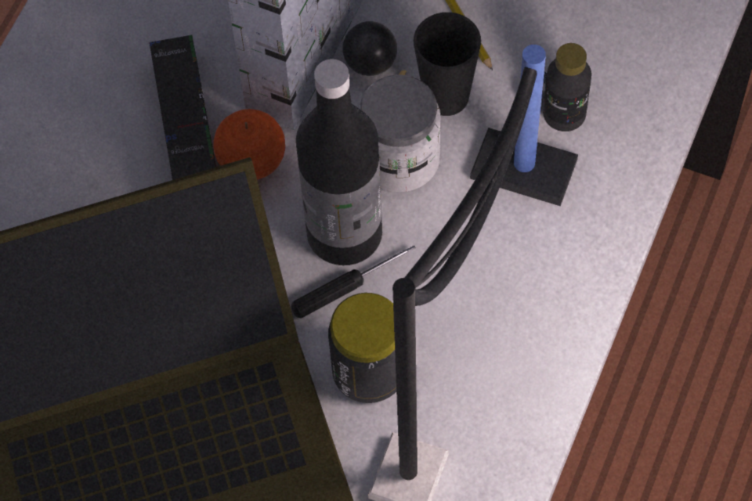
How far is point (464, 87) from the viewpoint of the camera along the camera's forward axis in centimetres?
200.9

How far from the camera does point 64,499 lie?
1.868 m

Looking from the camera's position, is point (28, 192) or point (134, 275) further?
point (28, 192)

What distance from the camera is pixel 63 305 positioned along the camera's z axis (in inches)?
73.09

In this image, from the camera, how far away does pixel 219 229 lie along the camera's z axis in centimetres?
186.1

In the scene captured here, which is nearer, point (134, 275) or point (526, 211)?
point (134, 275)

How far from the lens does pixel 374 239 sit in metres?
1.967

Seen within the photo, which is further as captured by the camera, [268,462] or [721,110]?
[721,110]

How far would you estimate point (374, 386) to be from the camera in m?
1.875

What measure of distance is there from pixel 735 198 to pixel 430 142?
889 millimetres

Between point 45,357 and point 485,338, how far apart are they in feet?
1.389

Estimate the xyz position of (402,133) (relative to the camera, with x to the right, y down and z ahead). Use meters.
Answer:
(0.025, -0.113, 1.929)

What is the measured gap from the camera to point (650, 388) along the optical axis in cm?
260.2

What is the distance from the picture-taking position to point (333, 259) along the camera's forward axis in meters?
1.975

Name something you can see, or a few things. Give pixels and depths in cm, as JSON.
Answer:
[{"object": "ball", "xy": [370, 48], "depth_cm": 203.5}, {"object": "bottle", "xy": [567, 88], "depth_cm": 197.5}]

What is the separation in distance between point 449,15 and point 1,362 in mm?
555

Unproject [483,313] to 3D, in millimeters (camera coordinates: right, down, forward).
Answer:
(106, 62, 1957)

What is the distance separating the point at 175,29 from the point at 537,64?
0.464 metres
